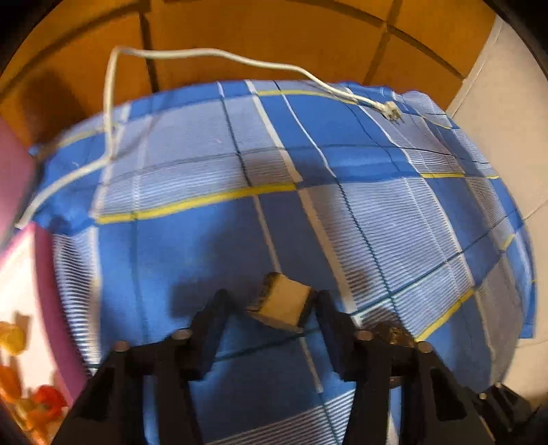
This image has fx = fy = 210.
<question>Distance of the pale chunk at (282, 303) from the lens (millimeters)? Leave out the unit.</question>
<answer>101</answer>
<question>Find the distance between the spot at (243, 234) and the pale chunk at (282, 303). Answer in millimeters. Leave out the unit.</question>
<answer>62</answer>
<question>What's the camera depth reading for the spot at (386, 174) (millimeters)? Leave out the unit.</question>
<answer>198</answer>
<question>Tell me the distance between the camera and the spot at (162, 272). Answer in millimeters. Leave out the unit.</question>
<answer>123</answer>
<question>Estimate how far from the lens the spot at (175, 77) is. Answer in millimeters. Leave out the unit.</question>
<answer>220</answer>
